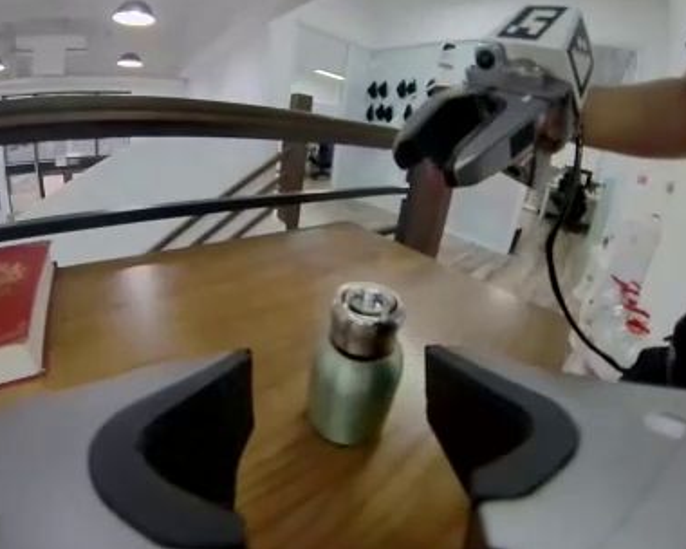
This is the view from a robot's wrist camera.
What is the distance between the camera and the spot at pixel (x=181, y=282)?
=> 15 in
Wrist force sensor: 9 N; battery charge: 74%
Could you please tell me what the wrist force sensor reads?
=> The wrist force sensor reads 9 N.
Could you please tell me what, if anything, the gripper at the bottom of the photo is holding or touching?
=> Its jaws are open and it isn't holding anything.
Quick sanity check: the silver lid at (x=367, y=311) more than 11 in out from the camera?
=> no
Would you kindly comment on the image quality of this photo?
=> The scene is brightly lit, but the picture is somewhat soft and blurry.
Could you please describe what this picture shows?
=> A small green bottle with a silver lid stands on a wooden table between the open jaws of a gripper, with a red book at the left, a second hand-held gripper at the upper right, and a railing and white room behind.
